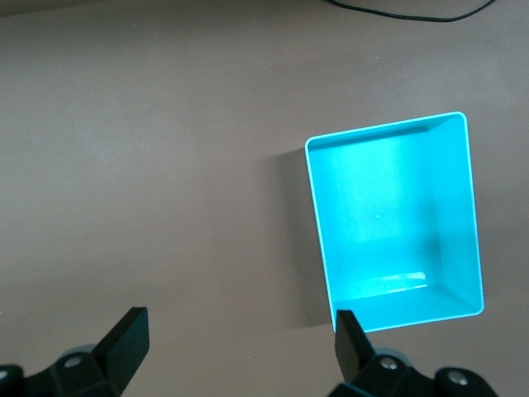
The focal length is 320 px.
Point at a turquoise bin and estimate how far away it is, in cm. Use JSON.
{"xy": [392, 184], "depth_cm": 57.1}
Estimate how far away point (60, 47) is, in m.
0.552
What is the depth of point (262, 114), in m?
0.561
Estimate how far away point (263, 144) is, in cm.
56.8
